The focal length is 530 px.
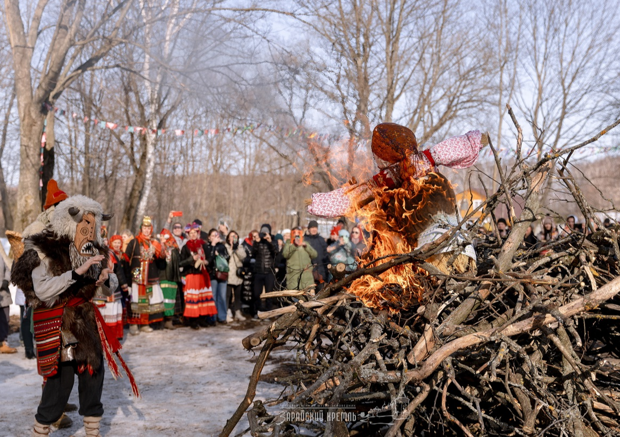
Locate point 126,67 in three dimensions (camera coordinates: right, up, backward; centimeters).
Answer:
(-354, 291, -1034)

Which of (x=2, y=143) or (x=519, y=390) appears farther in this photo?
(x=2, y=143)

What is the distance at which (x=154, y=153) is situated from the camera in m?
15.7

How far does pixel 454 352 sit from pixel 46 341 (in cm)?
277

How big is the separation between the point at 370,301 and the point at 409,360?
575mm

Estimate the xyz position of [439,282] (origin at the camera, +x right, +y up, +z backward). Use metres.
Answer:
(0.76, -0.38, -3.15)

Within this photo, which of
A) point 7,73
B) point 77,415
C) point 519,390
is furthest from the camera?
point 7,73

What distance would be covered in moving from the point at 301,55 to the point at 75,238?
22.6 feet

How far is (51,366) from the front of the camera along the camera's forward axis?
12.2ft

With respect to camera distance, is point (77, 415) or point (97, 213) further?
point (77, 415)

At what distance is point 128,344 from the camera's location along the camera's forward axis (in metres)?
8.07

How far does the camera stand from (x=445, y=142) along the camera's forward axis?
3.42 meters

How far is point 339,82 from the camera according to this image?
9641 millimetres

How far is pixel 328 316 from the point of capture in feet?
10.6

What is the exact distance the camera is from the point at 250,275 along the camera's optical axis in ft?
35.2

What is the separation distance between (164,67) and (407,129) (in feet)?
24.1

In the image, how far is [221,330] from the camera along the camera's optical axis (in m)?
9.48

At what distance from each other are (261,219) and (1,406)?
32404 millimetres

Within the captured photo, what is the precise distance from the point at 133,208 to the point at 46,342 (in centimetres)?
1151

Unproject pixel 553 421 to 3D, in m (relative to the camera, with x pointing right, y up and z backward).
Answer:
(1.29, -1.08, -2.83)

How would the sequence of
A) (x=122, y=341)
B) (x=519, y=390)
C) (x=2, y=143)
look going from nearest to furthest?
(x=519, y=390) < (x=122, y=341) < (x=2, y=143)

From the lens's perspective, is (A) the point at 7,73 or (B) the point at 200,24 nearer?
(B) the point at 200,24

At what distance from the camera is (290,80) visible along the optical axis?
32.2ft
